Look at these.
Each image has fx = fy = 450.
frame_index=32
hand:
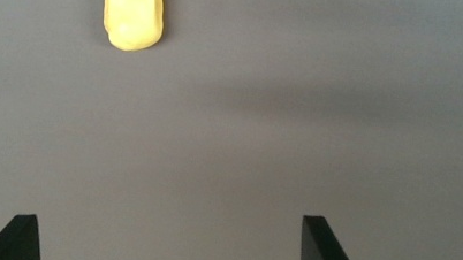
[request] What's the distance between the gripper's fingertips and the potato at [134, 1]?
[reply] Approximately 26.7 centimetres.
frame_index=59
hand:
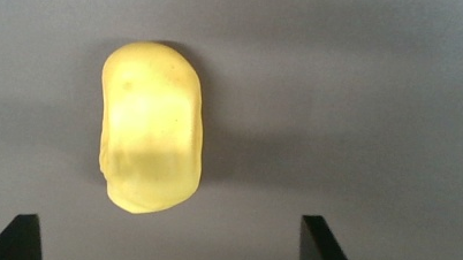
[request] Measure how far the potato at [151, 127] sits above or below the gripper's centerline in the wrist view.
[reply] You need 3.5 centimetres up.
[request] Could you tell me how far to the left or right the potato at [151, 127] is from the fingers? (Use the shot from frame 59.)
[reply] For the potato at [151, 127]: 1.2 centimetres left.
